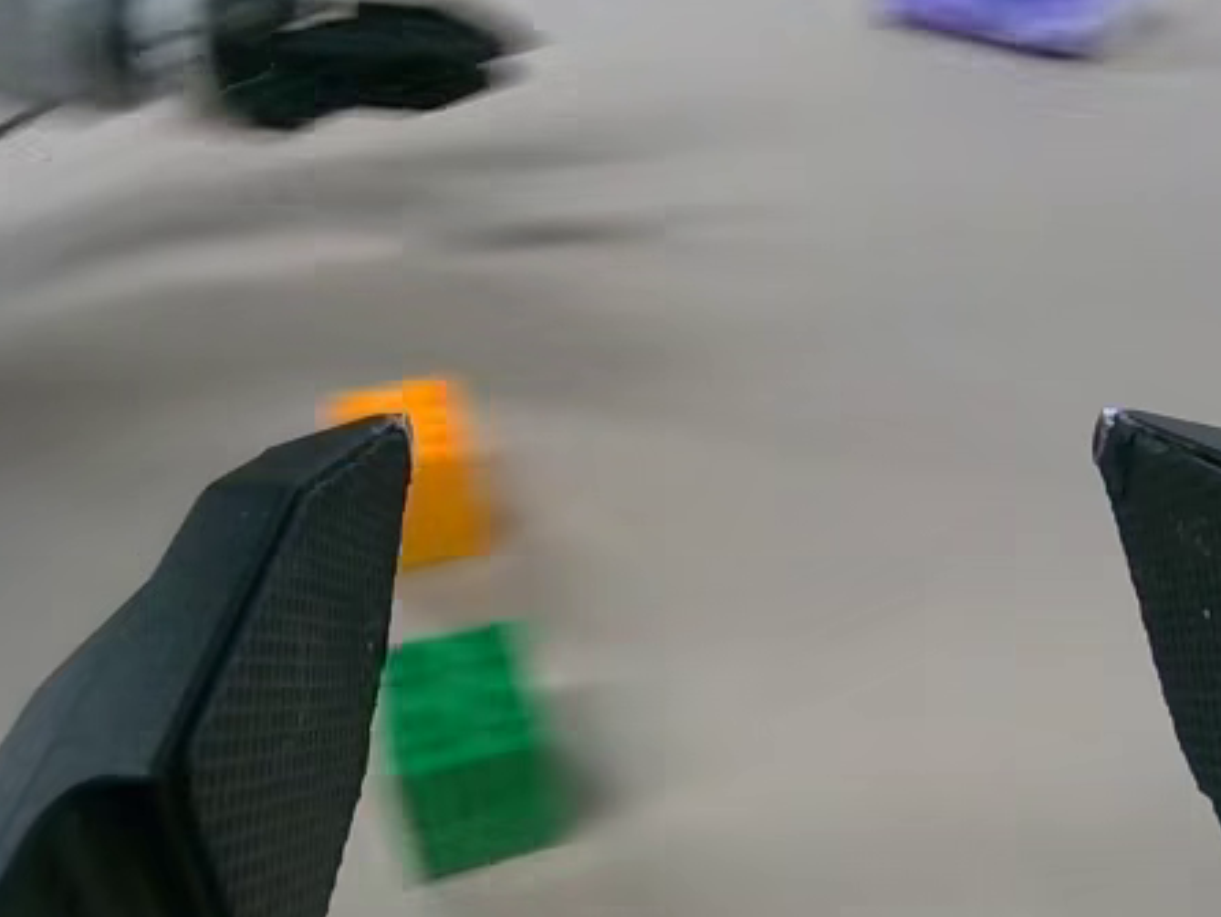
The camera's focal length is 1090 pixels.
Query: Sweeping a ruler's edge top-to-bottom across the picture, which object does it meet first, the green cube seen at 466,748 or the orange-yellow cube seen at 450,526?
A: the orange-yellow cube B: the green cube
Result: A
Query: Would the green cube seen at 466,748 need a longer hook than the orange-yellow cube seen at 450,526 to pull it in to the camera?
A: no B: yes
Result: A
